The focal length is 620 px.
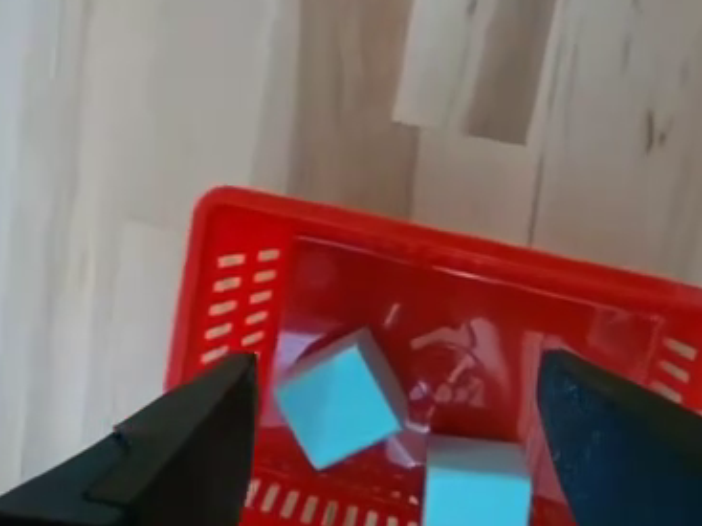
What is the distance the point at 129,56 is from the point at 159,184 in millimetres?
45

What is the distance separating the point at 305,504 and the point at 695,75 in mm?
189

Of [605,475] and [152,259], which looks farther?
[152,259]

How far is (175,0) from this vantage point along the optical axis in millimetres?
212

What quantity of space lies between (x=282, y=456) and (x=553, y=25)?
173 millimetres

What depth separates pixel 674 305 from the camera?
14.9cm

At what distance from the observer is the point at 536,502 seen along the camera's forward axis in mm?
216

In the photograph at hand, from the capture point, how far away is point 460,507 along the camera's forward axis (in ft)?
0.610

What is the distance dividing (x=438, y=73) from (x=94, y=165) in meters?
0.125

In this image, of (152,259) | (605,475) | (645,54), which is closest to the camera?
(605,475)

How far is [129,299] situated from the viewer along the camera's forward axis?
228mm

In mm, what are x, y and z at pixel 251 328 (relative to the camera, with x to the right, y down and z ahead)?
(-32, 21, 199)

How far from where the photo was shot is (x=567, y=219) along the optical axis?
20.3cm

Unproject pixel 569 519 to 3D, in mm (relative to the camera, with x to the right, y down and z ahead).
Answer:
(77, 90, 215)

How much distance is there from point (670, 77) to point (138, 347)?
0.203 m

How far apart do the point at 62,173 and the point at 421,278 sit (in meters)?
0.135

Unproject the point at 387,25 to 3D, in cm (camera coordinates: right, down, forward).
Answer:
(1.2, -7.7, 20.3)

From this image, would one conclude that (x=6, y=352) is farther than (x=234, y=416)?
Yes

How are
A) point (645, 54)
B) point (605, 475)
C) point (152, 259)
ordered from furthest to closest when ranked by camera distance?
point (152, 259), point (645, 54), point (605, 475)

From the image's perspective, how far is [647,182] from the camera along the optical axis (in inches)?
7.79

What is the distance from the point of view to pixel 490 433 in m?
0.213

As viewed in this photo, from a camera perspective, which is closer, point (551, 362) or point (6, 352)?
point (551, 362)

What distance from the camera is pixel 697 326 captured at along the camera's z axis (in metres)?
0.181
